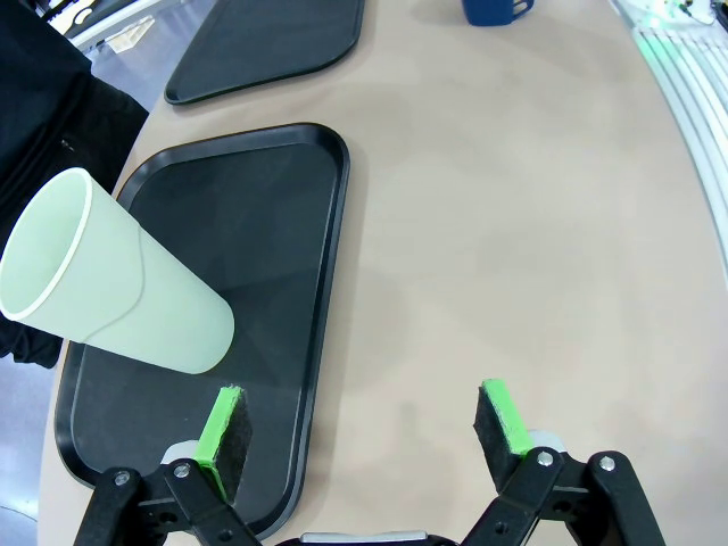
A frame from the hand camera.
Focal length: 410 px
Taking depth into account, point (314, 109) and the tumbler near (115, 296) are 27 centimeters apart.
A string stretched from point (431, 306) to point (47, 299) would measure 22 centimeters.
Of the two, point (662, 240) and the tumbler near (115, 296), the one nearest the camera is the tumbler near (115, 296).
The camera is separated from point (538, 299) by 25 centimeters.
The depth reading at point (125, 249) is 18 centimeters.
